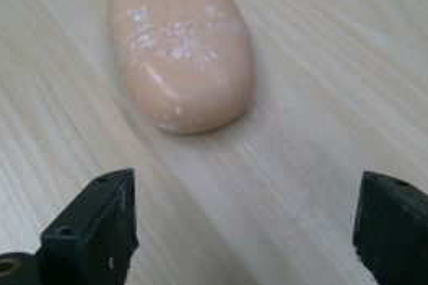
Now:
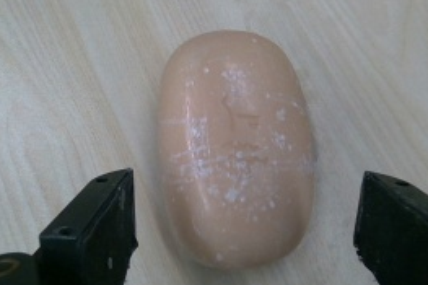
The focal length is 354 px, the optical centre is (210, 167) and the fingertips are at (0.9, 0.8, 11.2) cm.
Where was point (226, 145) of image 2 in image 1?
[166, 20]
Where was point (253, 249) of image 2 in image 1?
[206, 96]
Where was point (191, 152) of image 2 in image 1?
[137, 32]
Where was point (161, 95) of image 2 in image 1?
[109, 9]
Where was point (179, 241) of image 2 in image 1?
[139, 116]
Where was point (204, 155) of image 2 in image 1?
[148, 31]
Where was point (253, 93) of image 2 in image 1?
out of view
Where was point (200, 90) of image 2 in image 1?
out of view
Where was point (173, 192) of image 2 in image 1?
[128, 67]
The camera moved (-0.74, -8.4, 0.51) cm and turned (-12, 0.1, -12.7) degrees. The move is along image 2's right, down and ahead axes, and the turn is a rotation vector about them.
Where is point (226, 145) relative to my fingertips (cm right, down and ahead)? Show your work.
Match in image 1: (166, 20)
Lens distortion: small
With the camera's turn undone = (166, 20) rotated by (12, -0.1, 12.7) degrees = (206, -84)
Shift in y = -84 - 145 = -229 px
Pixels from centre = -84 - 167 = -251 px
Depth = (focal length × move down - pixels from centre × move ahead) / shift = (354 × (-8.4) - (-251) × 0.51) / (-229) = (-2973.6 - (-128.01)) / (-229) = -2845.59 / (-229) = 12.4 cm
Right of the camera = (x - centre x) × depth / focal length = (226 - 210) × 12.4 / 354 = 0.6 cm
Down from the camera = (y - centre y) × depth / focal length = (145 - 167) × 12.4 / 354 = -0.8 cm
From the fingertips = (right, down, depth) - fingertips = (0.6, -0.8, 12.4) - (0.9, 0.8, 11.2) = (-0.3, -1.6, 1.2) cm
Between the fingers? no
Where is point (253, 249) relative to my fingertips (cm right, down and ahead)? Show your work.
Match in image 1: (206, 96)
Lens distortion: small
With the camera's turn undone = (206, 96) rotated by (12, -0.1, 12.7) degrees = (230, 16)
Shift in y = 16 - 249 = -233 px
Pixels from centre = 16 - 167 = -151 px
Depth = (focal length × move down - pixels from centre × move ahead) / shift = (354 × (-8.4) - (-151) × 0.51) / (-233) = (-2973.6 - (-77.01)) / (-233) = -2896.59 / (-233) = 12.4 cm
Right of the camera = (x - centre x) × depth / focal length = (253 - 210) × 12.4 / 354 = 1.5 cm
Down from the camera = (y - centre y) × depth / focal length = (249 - 167) × 12.4 / 354 = 2.9 cm
From the fingertips = (right, down, depth) - fingertips = (1.5, 2.9, 12.4) - (0.9, 0.8, 11.2) = (0.6, 2.1, 1.2) cm
Between the fingers? no
